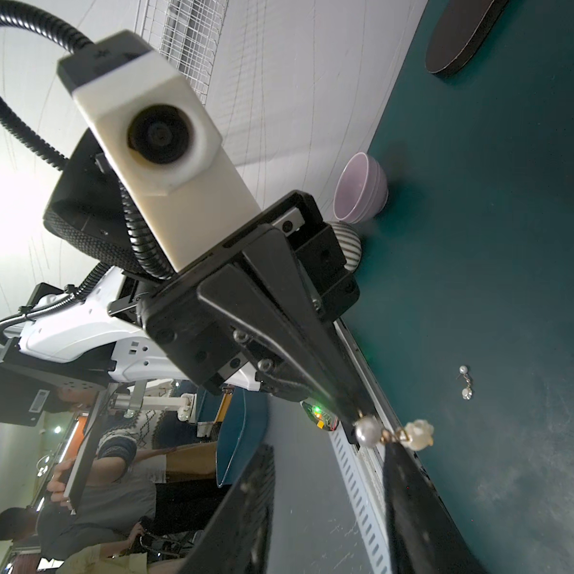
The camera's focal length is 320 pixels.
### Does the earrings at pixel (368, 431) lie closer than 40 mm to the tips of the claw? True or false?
True.

